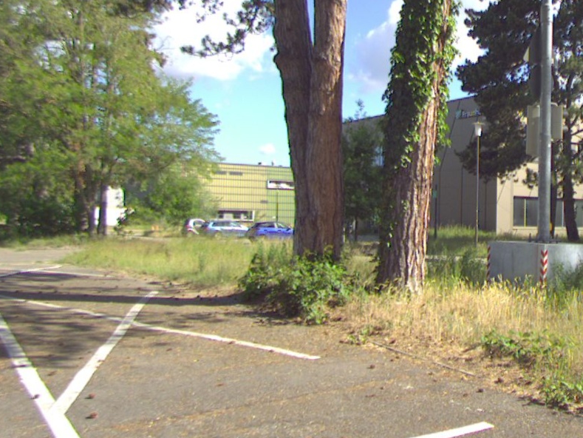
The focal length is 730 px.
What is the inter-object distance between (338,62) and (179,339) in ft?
14.5

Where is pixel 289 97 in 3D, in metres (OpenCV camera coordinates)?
(0.00, -1.70, 10.96)

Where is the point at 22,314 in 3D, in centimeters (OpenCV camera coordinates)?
(-323, 113, 996)

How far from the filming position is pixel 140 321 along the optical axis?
9563mm

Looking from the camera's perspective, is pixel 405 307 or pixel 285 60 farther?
pixel 285 60

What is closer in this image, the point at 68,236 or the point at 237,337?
the point at 237,337

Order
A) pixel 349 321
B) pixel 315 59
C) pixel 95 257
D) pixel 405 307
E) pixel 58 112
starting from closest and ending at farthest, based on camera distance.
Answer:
1. pixel 349 321
2. pixel 405 307
3. pixel 315 59
4. pixel 95 257
5. pixel 58 112

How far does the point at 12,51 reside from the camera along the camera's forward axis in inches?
1435

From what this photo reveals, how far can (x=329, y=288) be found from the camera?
10051 mm

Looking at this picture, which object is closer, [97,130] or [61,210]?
[97,130]

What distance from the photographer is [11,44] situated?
1464 inches

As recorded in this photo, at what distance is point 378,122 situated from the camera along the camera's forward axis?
10.9m

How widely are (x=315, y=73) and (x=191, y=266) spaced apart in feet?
20.0

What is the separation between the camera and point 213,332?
875 centimetres

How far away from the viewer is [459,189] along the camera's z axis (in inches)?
2035

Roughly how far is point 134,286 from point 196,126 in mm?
26905

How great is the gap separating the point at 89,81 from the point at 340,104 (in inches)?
1376

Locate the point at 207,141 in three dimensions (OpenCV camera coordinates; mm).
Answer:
(-3925, -3654, 37705)

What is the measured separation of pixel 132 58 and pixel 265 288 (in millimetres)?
36863

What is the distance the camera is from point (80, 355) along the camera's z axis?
7581 millimetres

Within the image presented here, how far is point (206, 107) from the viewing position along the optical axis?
41.3 meters

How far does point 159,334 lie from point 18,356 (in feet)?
4.82

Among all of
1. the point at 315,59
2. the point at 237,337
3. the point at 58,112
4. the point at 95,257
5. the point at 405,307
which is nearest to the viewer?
the point at 237,337
